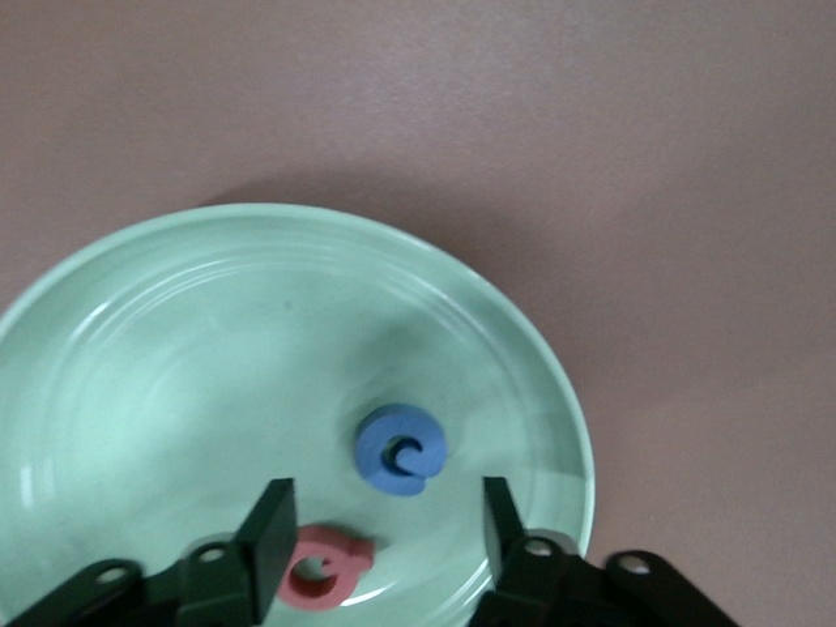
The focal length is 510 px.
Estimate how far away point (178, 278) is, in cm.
15.6
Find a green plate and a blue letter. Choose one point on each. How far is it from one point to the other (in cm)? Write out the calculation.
Green plate: pixel (157, 392), depth ≈ 16.8 cm
Blue letter: pixel (402, 451), depth ≈ 17.3 cm
Gap in the image plane ≈ 8.5 cm
Depth gap = 17.3 - 16.8 = 0.5 cm
Total distance = √(gap in the image plane² + depth gap²) = √(8.5² + 0.5²) = 8.5 cm
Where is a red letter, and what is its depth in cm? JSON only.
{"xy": [324, 571], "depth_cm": 18.5}
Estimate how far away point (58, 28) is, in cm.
14.1
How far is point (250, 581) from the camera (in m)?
0.12
